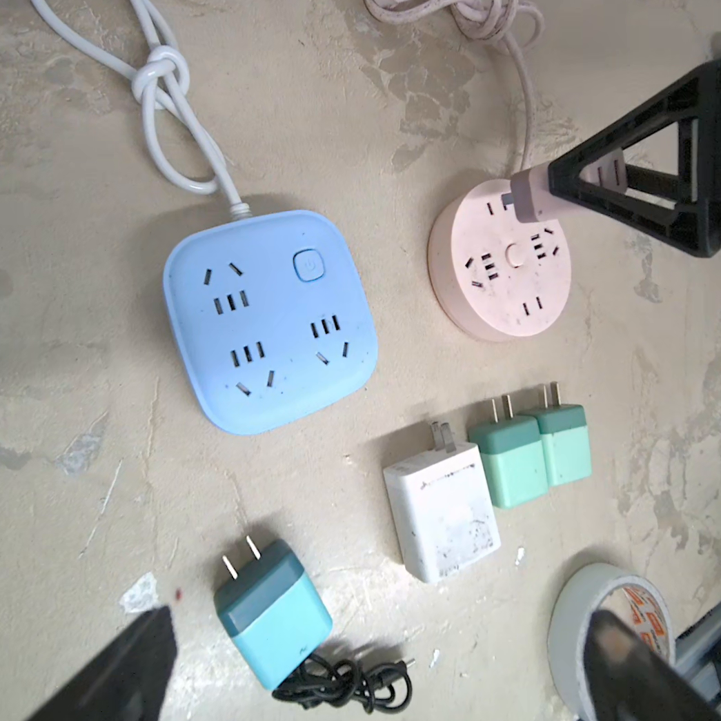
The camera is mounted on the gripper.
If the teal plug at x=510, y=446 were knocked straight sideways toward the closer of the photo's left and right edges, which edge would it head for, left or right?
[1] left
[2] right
[2] right

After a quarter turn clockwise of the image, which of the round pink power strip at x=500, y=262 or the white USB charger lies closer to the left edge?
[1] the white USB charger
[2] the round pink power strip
[1] the white USB charger

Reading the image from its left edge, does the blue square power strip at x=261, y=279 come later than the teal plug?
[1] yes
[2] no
[2] no

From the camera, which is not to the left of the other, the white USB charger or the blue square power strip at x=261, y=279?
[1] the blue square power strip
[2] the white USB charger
[2] the white USB charger

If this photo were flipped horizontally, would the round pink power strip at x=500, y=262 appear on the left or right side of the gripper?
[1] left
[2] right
[1] left

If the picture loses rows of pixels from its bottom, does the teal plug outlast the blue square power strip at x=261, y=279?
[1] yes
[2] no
[2] no

